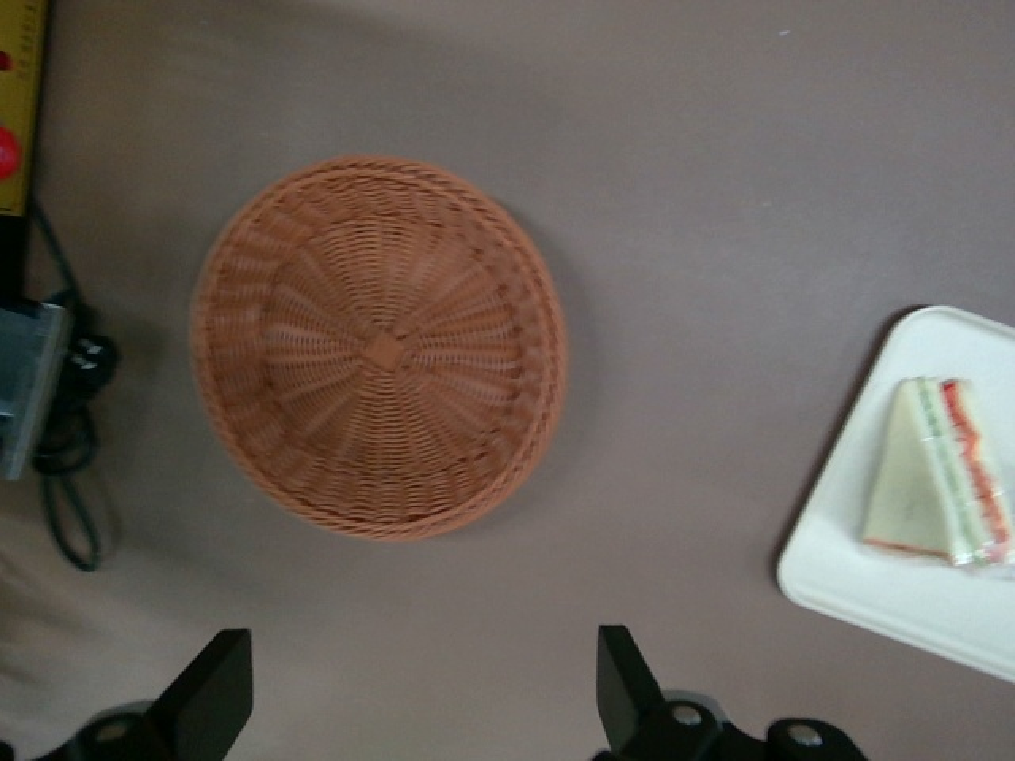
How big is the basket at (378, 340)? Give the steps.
True size ~ 29.1 cm
Edge pixels: (379, 157), (379, 538)
Apparent size = 538 - 157 = 381 px
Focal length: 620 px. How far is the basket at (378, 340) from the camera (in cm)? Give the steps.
Distance from the camera = focal length * true size / apparent size = 620 * 29.1 / 381 = 47.4 cm
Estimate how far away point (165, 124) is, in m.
0.502
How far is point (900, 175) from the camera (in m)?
0.455
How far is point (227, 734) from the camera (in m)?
0.124
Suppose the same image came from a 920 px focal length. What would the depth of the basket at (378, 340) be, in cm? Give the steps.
Distance from the camera = focal length * true size / apparent size = 920 * 29.1 / 381 = 70.3 cm
